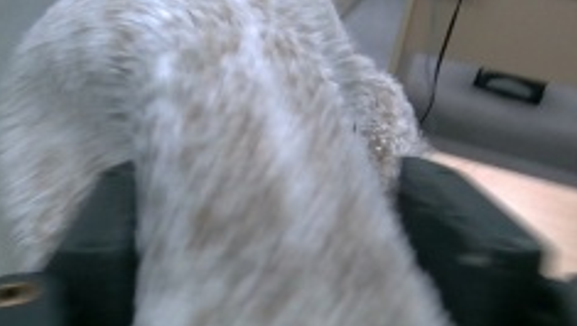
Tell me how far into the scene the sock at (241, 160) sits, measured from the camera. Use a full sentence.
The sock at (241, 160) has a depth from the camera of 8.0 centimetres.
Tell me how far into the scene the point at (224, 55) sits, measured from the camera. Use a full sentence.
The point at (224, 55) has a depth from the camera of 9.1 centimetres.
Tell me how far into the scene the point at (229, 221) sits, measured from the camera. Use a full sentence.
The point at (229, 221) has a depth from the camera of 7.6 centimetres.
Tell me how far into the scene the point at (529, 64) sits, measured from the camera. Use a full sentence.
The point at (529, 64) has a depth from the camera of 157.1 centimetres.
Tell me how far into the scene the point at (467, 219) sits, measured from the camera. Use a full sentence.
The point at (467, 219) has a depth from the camera of 8.2 centimetres.
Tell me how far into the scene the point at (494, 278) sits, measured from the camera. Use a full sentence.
The point at (494, 278) has a depth from the camera of 7.5 centimetres.
